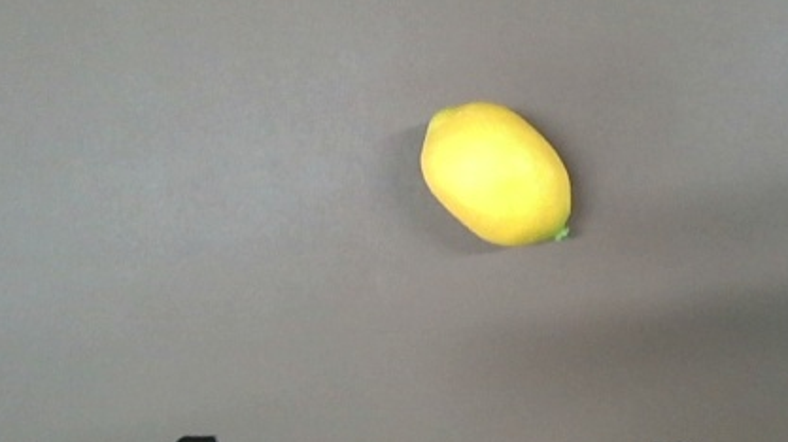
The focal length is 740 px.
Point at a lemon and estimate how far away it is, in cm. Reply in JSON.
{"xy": [490, 167], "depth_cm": 36.2}
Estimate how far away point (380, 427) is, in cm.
42.2
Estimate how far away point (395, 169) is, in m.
0.418
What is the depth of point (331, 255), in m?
0.420
